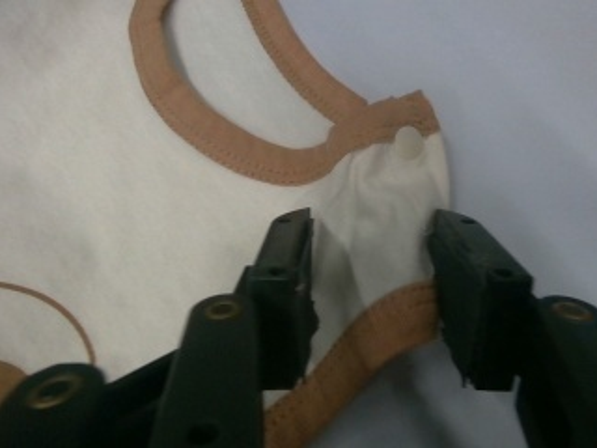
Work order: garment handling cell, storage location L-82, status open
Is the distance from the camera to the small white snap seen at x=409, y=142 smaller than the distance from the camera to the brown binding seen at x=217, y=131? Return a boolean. True
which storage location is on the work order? The storage location is L-82.
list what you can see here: A cream garment with brown trim and a whitish snap, two dark gripper fingers, and a pale surface.
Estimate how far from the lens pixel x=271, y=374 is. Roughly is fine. Roughly 76 mm from the viewpoint.
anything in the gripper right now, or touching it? Cream fabric between the fingers
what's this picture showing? A wrist-camera view of a dark two-fingered gripper at the shoulder of a small cream garment with brown trim, lying on a pale surface.
